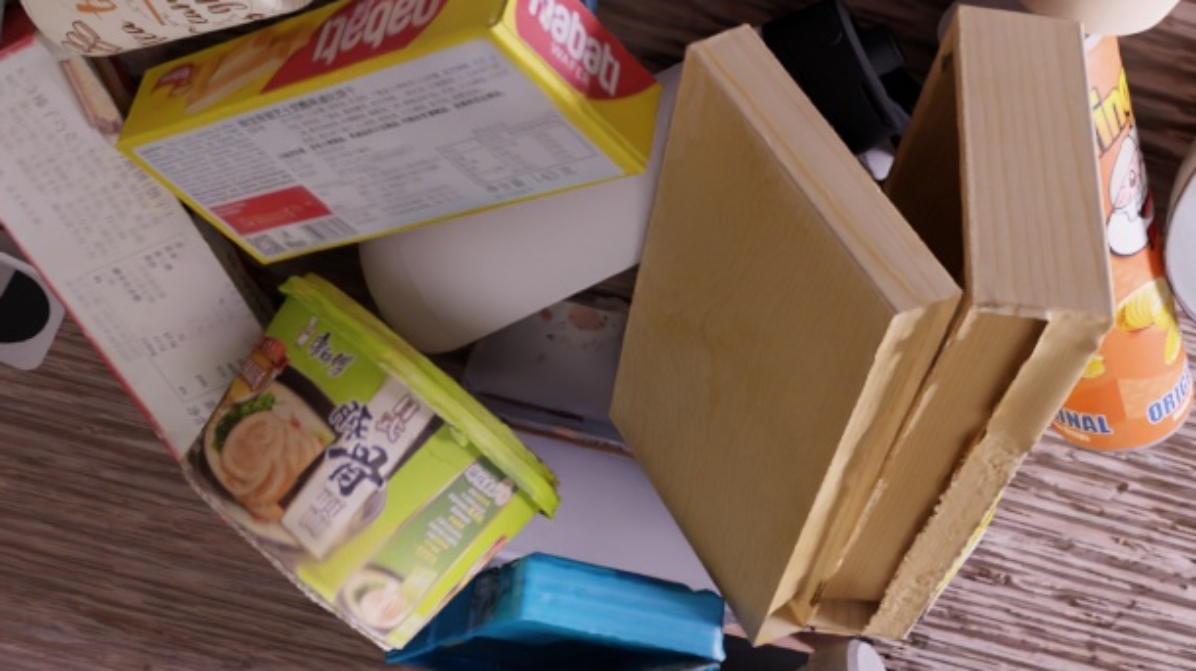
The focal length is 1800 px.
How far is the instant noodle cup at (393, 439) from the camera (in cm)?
73.5
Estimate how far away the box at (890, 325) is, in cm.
66.7
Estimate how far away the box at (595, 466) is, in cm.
83.4
